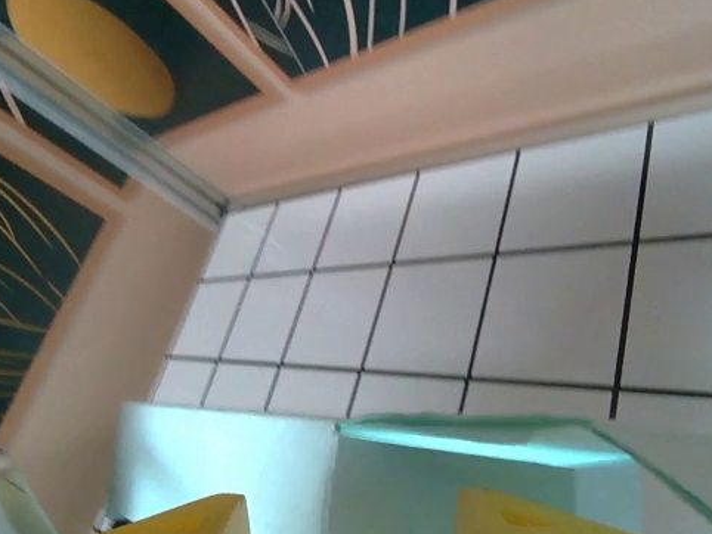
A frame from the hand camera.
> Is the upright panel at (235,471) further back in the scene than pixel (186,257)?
No.
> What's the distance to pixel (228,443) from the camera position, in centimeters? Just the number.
13.9
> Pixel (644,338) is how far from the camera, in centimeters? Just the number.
34.7
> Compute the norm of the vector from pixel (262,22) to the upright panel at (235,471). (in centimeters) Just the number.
45.2
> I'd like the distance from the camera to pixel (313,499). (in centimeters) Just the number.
10.3
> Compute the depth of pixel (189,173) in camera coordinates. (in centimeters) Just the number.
76.7
